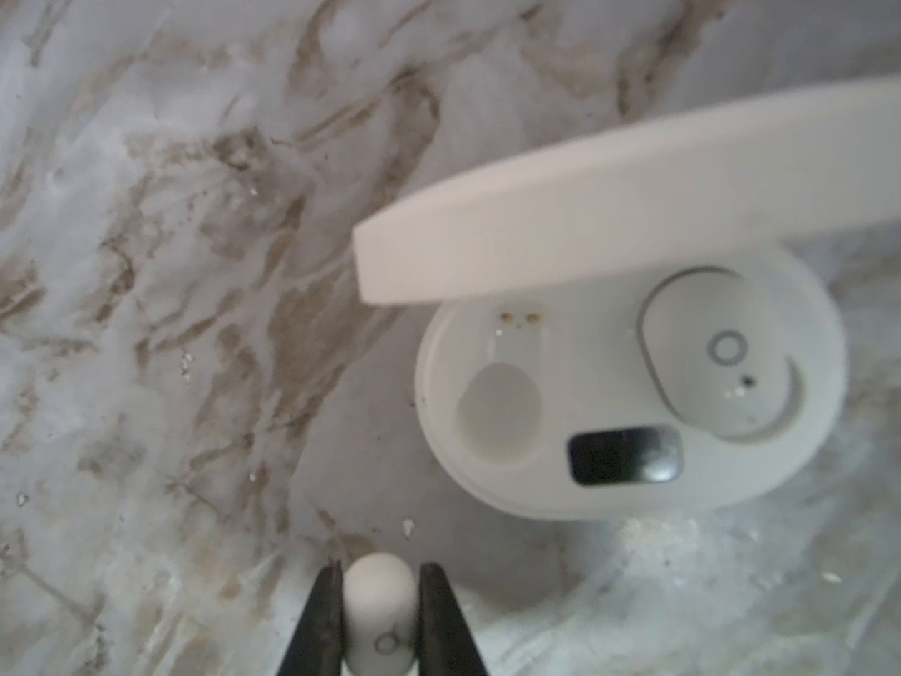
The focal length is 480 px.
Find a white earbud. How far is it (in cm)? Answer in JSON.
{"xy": [378, 617], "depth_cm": 8.7}
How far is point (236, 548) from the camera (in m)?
0.114
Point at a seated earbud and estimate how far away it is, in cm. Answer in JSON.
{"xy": [723, 353], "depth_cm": 6.2}
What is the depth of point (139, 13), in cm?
9.8
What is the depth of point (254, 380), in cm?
10.5
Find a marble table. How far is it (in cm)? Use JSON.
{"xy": [3, 265], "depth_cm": 11.6}
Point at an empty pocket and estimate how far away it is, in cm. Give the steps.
Location: (500, 405)
Opposite edges: (478, 456), (521, 370)
Size in pixels = sqrt((521 - 478)^2 + (456 - 370)^2) = 96 px
Real size ≈ 1.5 cm
Distance = focal length * real size / size in pixels = 480 * 1.5 / 96 = 7.5 cm
